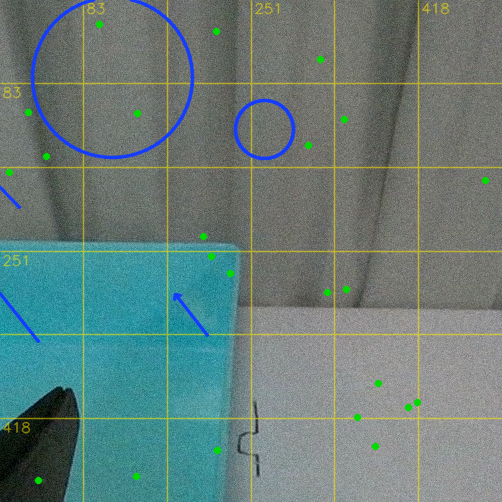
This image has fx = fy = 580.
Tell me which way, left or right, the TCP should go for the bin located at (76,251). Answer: left
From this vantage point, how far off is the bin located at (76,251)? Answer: 47 cm
